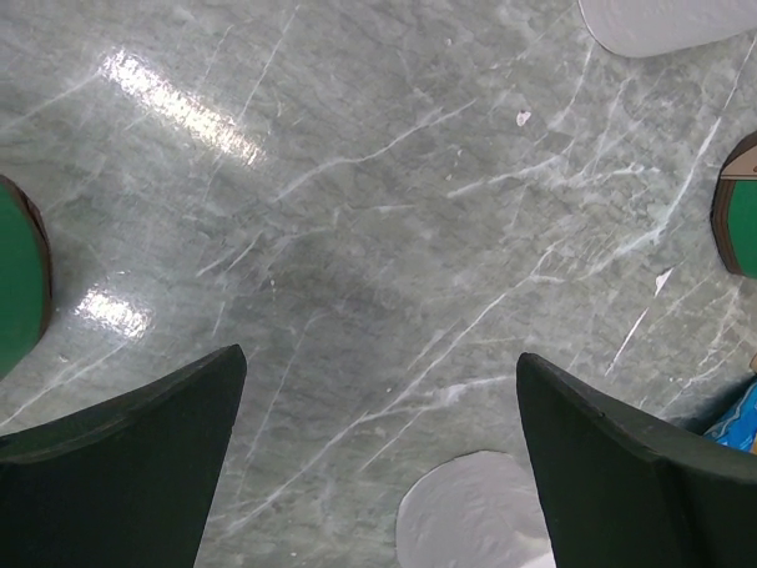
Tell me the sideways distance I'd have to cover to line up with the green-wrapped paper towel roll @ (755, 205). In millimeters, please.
257 millimeters right

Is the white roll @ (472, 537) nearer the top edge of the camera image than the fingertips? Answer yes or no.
no

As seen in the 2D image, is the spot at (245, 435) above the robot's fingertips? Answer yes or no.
no

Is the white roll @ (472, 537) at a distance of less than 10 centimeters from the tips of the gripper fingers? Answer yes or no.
no

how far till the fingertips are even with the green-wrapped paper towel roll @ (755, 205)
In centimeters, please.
19.3 centimeters

